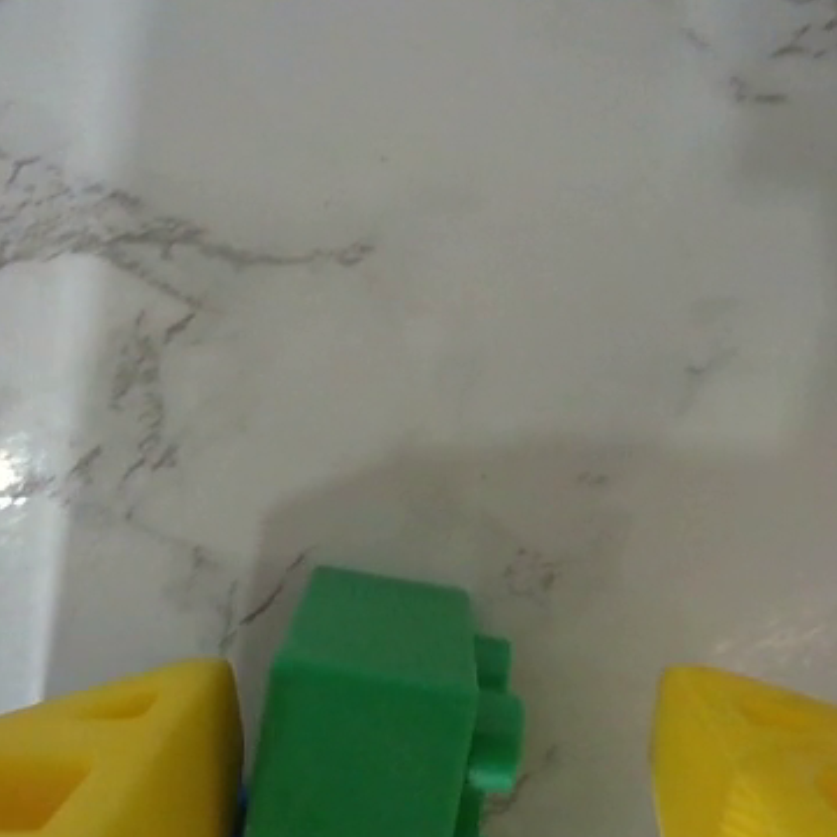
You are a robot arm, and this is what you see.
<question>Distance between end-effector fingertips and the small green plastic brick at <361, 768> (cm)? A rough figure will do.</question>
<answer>2 centimetres</answer>
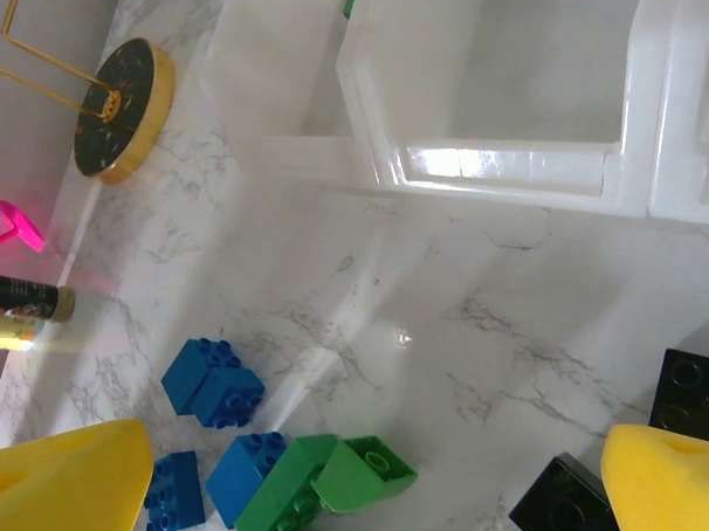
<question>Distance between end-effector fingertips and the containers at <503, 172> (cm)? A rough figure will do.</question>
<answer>14 centimetres</answer>
